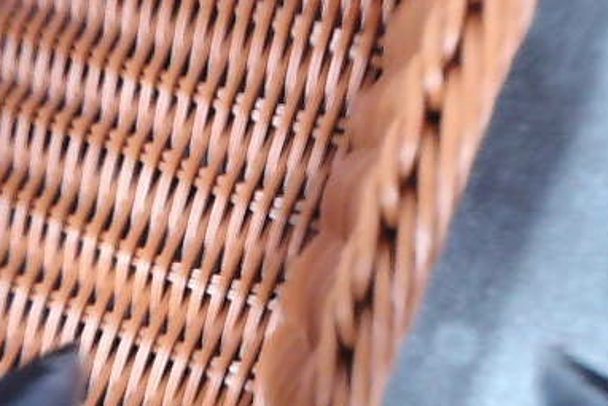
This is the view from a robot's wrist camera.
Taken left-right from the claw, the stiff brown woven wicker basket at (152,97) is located 4 centimetres left.
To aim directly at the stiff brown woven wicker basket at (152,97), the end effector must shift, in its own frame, up.
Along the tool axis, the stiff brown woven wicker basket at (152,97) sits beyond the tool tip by 7 centimetres.
